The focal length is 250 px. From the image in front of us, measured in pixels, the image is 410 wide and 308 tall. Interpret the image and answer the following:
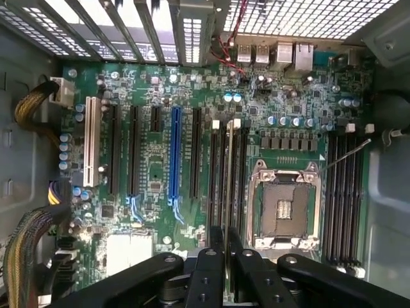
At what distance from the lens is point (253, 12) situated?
182 millimetres

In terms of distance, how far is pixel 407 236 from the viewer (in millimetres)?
219

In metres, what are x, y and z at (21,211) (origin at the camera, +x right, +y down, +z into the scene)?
(-0.154, 0.046, 0.210)

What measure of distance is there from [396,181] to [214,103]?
18.9 centimetres

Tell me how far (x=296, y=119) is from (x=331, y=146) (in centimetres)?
4.8

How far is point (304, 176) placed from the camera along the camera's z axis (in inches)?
10.23

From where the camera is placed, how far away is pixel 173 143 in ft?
0.81

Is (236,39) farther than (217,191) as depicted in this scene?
No

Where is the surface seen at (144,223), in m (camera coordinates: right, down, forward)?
(-0.062, 0.068, 0.258)

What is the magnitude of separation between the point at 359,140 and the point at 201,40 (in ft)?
0.63

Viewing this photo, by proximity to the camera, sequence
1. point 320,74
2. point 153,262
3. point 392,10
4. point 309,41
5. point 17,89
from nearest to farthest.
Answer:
point 153,262
point 392,10
point 17,89
point 309,41
point 320,74

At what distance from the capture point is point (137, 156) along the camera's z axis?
0.25 meters

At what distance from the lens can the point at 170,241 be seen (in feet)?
0.85

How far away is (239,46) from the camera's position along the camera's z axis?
240 mm

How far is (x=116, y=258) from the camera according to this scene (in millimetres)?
250

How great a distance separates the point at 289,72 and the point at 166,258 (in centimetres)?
21.5

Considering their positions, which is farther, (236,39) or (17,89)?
(236,39)
